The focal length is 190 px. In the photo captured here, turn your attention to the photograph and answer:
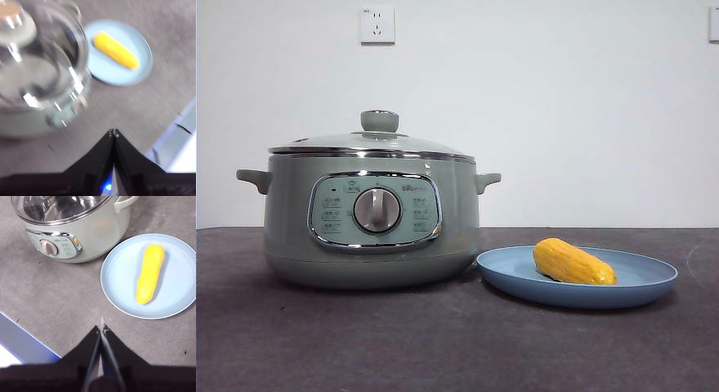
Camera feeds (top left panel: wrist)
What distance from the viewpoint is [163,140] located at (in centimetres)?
44.7

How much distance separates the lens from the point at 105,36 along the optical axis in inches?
19.83

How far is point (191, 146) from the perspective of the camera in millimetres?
461

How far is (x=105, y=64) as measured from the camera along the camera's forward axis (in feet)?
1.652

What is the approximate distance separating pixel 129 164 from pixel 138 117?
0.385 m

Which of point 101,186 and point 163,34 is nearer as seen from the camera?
point 101,186

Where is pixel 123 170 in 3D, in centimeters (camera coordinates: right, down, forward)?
(1.2, 3.2, 8.6)

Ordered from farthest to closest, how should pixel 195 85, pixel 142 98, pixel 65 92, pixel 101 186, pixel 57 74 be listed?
pixel 195 85 > pixel 142 98 > pixel 57 74 > pixel 65 92 > pixel 101 186

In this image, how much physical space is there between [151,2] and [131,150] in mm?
680

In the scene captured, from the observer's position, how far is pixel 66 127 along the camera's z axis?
1.395 ft

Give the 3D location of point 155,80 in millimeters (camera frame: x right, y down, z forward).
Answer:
(156, -48, 514)

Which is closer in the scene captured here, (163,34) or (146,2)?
(163,34)

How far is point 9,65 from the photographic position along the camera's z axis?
417 mm

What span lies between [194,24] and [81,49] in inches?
18.97

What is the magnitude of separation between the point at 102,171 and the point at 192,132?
1.513ft

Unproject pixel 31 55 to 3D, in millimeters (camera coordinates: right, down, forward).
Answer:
(-143, -92, 431)

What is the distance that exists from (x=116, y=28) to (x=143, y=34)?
8.6 centimetres

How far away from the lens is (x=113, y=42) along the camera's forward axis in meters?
0.500

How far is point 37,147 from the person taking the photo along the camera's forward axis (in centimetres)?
40.0

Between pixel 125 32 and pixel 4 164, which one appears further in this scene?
pixel 125 32

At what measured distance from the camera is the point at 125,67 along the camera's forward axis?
1.672ft

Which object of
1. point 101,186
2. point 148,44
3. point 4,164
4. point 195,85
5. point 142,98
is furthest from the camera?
point 148,44

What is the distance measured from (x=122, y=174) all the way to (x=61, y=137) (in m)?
0.338
